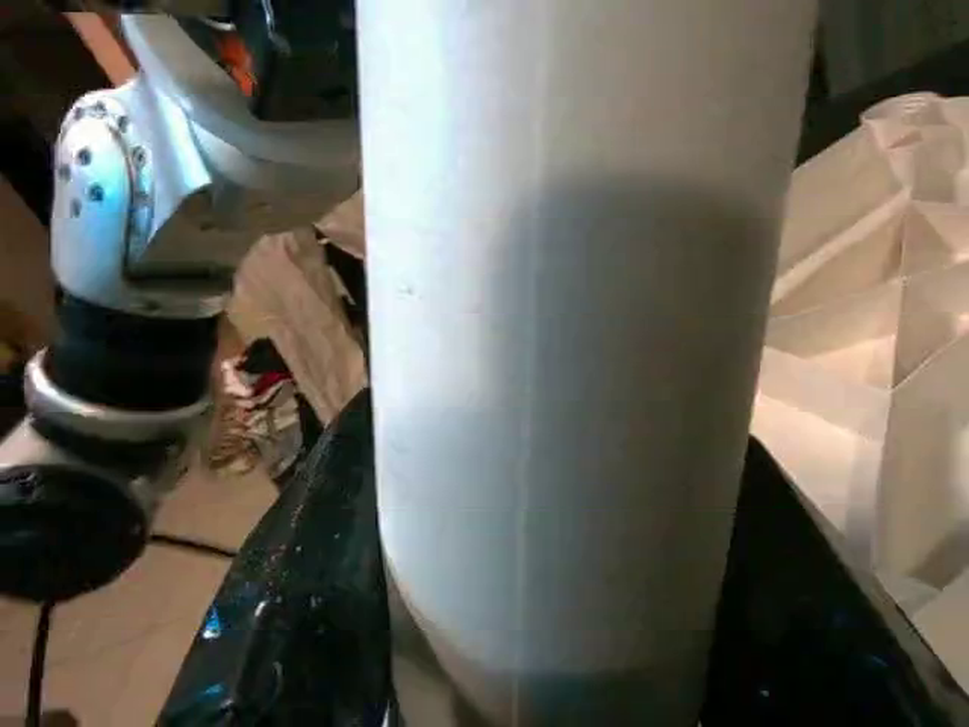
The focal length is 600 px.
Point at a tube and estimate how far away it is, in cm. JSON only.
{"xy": [577, 379], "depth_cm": 5.3}
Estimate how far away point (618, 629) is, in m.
0.063
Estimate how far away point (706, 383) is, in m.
0.055
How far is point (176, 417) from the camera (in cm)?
27.4
